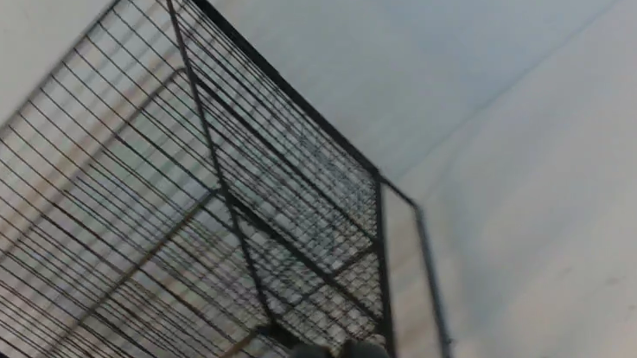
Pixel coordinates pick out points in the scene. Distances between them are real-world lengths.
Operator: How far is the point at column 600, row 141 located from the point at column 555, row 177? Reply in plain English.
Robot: Around 33 mm, point to point.
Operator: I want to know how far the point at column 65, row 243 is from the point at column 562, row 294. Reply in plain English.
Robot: Somewhere around 436 mm.
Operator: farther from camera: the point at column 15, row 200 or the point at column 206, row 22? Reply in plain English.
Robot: It's the point at column 15, row 200.
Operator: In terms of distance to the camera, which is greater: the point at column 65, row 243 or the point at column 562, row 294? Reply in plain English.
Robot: The point at column 65, row 243.
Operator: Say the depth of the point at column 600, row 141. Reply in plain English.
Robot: 463 mm or so.
